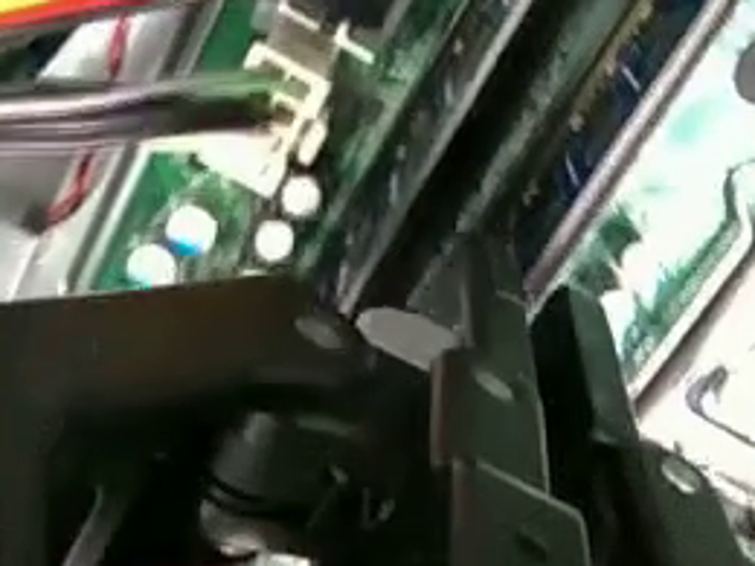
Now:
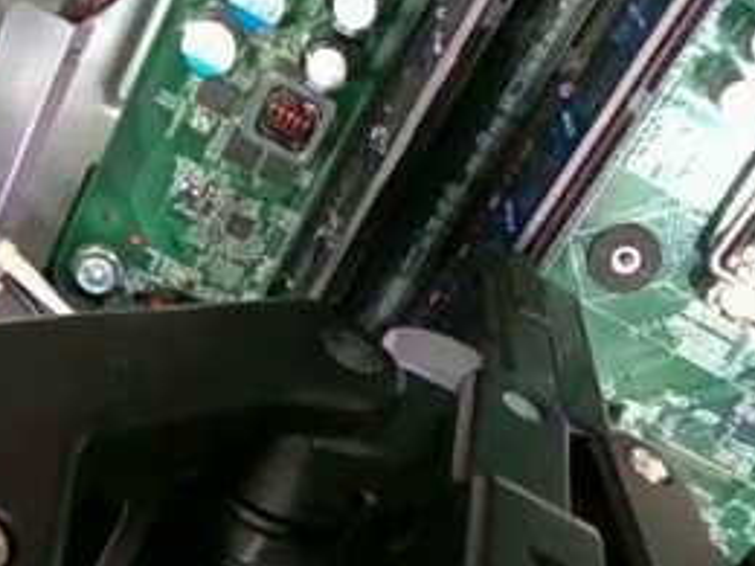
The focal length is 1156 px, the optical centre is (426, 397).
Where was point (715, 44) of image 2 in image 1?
[597, 256]
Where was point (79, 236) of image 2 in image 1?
hidden
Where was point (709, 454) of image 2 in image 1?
out of view
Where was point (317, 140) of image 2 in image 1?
hidden
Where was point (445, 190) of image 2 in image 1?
hidden
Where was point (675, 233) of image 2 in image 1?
hidden
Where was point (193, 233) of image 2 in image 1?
hidden
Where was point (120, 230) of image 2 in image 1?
hidden
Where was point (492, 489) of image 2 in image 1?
on the gripper
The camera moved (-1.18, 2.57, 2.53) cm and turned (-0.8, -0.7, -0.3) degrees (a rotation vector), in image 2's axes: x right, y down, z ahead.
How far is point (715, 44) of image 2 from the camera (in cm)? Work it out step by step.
Match in image 1: (597, 256)
Lens distortion: small
Corrected for the turn = (597, 256) rotated by (0.8, 0.7, 0.3) degrees = (613, 240)
Parallax in y = 240 - 44 = 196 px
Pixels from centre = 240 - 397 = -157 px
Depth = (focal length · move down - pixels from centre · move ahead) / parallax = (1156 · 2.57 - (-157) · 2.53) / 196 = (2970.92 - (-397.21)) / 196 = 3368.13 / 196 = 17.2 cm
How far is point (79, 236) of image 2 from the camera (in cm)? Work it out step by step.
Match in image 1: hidden, so can't triangulate
Estimated depth ≈ 18.5 cm
